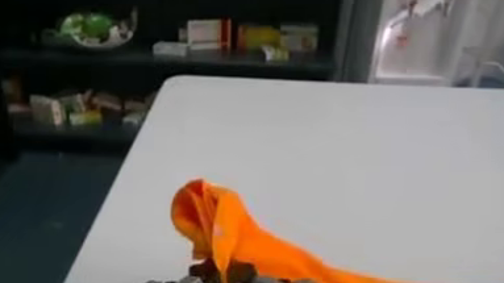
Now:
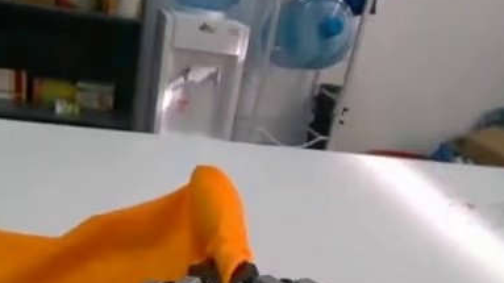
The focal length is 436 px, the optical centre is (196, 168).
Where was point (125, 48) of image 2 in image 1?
out of view
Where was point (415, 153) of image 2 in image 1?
out of view
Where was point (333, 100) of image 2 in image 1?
out of view
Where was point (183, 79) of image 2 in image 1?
[407, 13]
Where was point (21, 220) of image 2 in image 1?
[460, 189]
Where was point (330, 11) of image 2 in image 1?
out of view
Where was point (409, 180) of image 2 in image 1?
out of view
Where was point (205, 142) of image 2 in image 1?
out of view
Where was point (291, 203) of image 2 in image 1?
out of view
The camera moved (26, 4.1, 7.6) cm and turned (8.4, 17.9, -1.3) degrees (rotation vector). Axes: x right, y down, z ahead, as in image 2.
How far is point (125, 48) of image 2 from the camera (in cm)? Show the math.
Match in image 1: out of view, so can't triangulate
Estimated depth ≈ 175.3 cm
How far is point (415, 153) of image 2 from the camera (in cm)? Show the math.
Match in image 1: out of view, so can't triangulate
Estimated depth ≈ 219.4 cm
